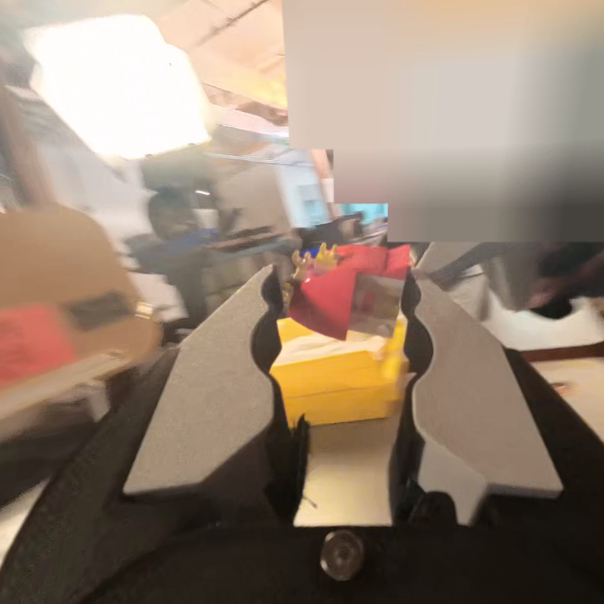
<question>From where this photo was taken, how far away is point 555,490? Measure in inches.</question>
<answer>2.2in</answer>
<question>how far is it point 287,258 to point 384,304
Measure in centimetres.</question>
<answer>402.3cm</answer>
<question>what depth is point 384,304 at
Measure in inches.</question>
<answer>4.8in</answer>
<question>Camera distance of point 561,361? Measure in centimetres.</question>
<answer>43.8cm</answer>
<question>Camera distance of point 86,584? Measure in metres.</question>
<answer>0.054m</answer>
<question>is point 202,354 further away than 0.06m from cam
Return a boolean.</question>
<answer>True</answer>
